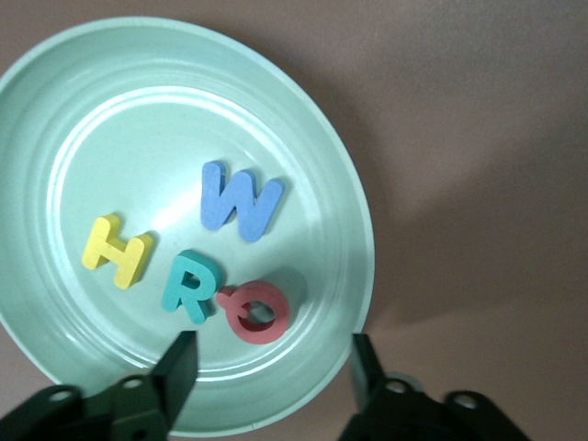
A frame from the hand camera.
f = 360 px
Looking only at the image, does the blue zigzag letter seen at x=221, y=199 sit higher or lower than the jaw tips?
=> Higher
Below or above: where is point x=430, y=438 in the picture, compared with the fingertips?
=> Below
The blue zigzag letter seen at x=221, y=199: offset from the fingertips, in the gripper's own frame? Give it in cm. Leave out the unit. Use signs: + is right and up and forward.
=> (-2.5, 7.3, 0.8)
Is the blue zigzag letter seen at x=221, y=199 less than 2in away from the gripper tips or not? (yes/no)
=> No
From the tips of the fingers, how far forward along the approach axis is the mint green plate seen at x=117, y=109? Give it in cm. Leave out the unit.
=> 1.7
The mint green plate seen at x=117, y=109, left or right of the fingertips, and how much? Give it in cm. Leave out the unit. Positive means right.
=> -7.7
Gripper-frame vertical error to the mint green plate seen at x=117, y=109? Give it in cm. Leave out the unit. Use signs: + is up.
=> 11.7
